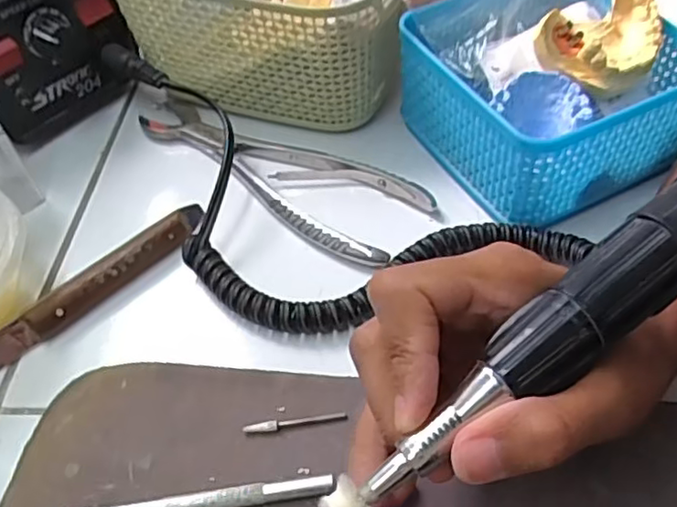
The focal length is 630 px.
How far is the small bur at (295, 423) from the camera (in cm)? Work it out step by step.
Edges: (242, 431), (348, 415)
Real span ≈ 4.6 cm
Span in pixels = √((348 − 242)² + (431 − 415)²) = 107 px
Distance = focal length × real span ÷ span in pixels = 630 × 4.6 ÷ 107 = 27.1 cm
